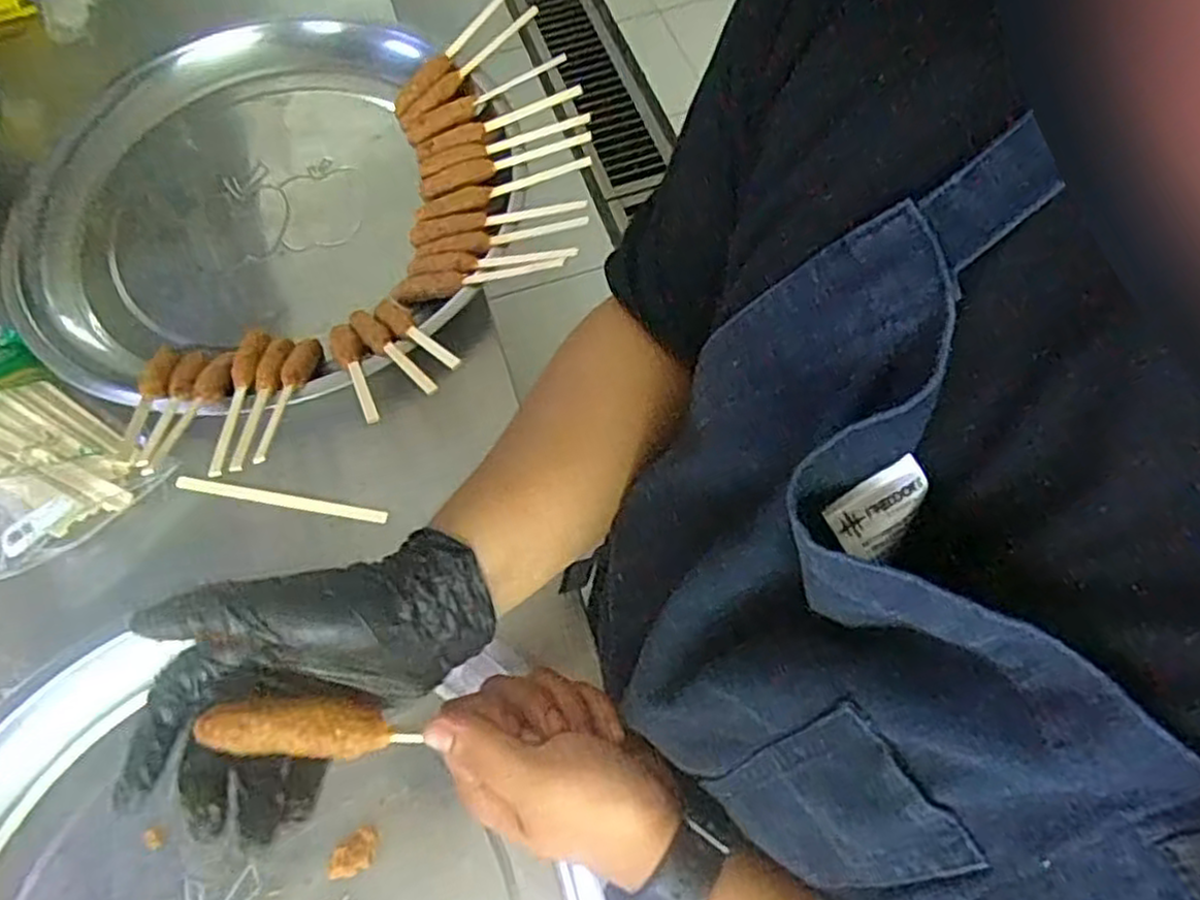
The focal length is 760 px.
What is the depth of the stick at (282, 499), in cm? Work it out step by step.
Edge pixels: (175, 481), (387, 519)
Physical size: about 17.2 cm
Apparent size = sqrt((387 - 175)^2 + (519 - 481)^2) = 215 px
Depth = focal length * physical size / apparent size = 760 * 17.2 / 215 = 60.8 cm
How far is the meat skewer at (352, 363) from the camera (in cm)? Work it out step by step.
Edge pixels: (338, 324), (376, 423)
Physical size: about 8.6 cm
Apparent size = sqrt((376 - 338)^2 + (423 - 324)^2) = 106 px
Depth = focal length * physical size / apparent size = 760 * 8.6 / 106 = 61.7 cm
